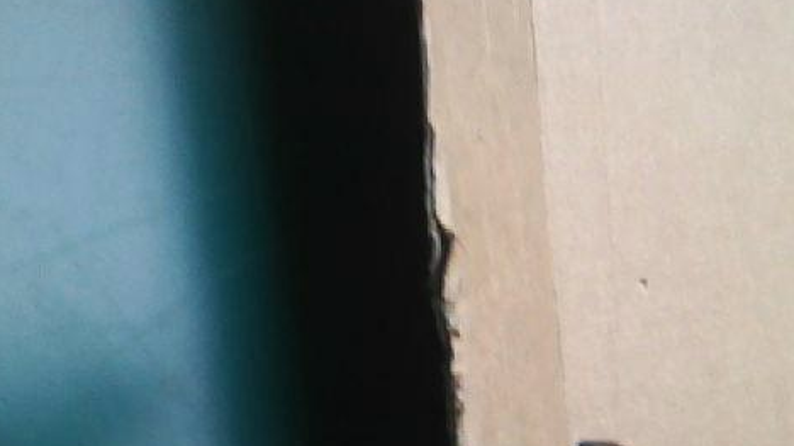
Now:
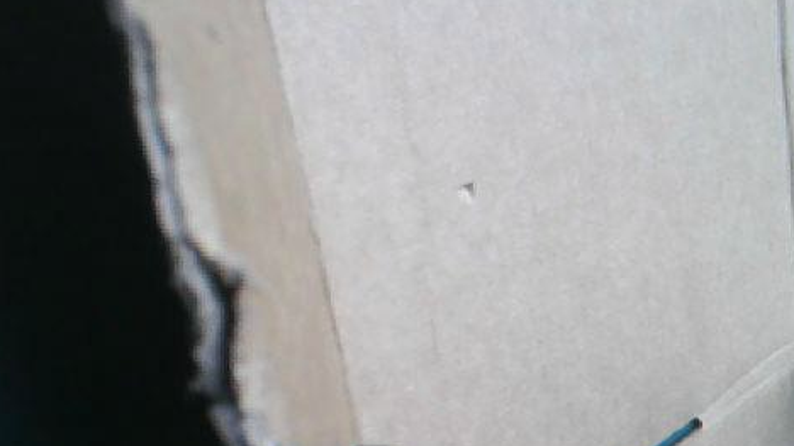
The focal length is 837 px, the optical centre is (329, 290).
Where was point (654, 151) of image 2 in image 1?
[757, 285]
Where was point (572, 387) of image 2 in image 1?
out of view
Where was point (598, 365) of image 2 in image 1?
[718, 439]
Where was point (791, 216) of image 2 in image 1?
out of view
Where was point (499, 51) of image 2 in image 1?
[667, 192]
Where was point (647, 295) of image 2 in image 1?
[751, 394]
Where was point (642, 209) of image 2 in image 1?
[749, 326]
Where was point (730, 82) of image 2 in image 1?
out of view
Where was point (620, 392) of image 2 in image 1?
out of view
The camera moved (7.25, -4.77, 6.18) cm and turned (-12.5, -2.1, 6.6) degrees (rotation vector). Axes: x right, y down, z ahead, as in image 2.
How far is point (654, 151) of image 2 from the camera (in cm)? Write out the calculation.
Same point in image 1: (757, 285)
Lens distortion: small
With the camera's turn undone = (757, 285) rotated by (12.5, 2.1, -6.6) degrees = (797, 43)
Parallax in x = 797 - 654 = 143 px
Pixels from centre = 797 - 329 = 468 px
Depth = (focal length · move right - pixels from centre · move ahead) / parallax = (837 · 7.25 - 468 · 6.18) / 143 = (6068.25 - 2892.24) / 143 = 3176.01 / 143 = 22.2 cm
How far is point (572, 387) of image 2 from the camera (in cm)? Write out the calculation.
Same point in image 1: out of view, so can't triangulate
Depth by eye ≈ 21.7 cm
